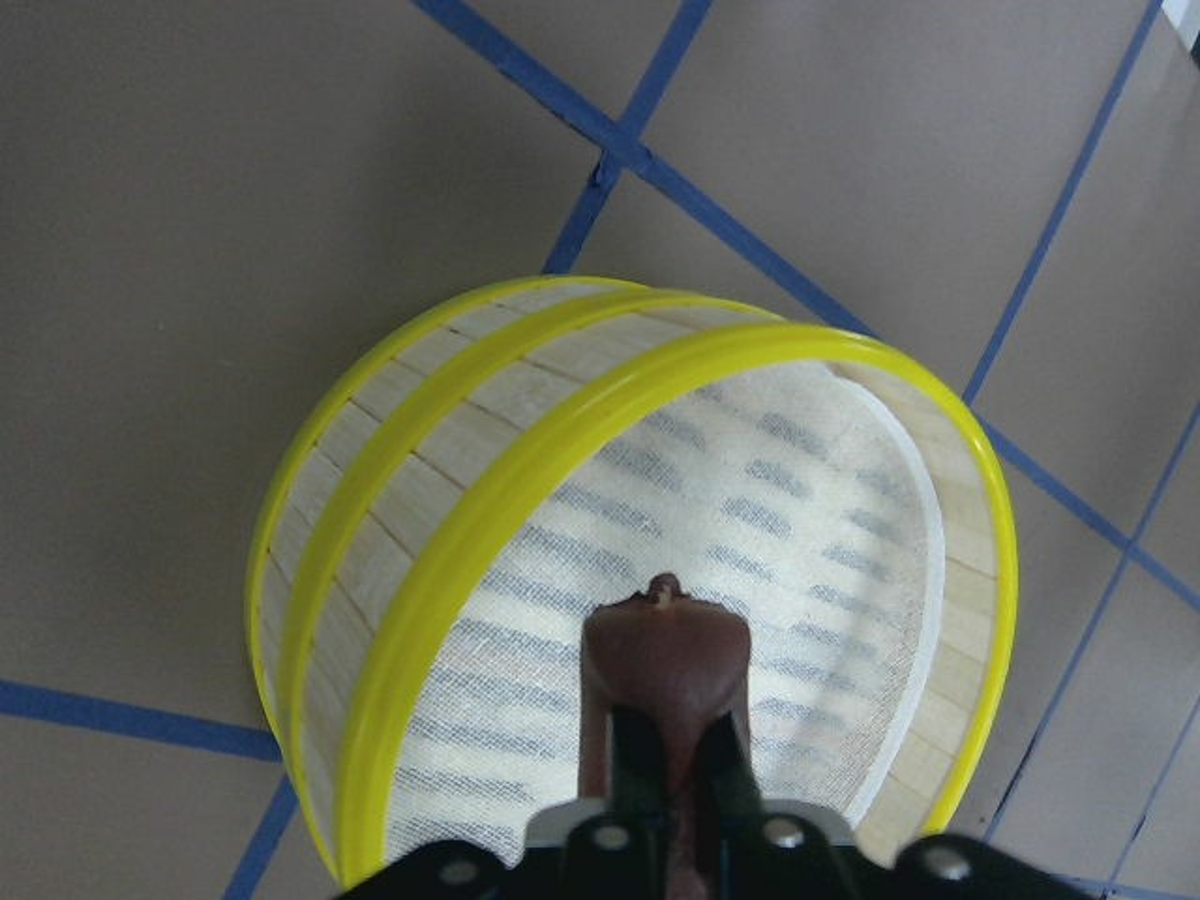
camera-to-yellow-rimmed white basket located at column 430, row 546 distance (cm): 18
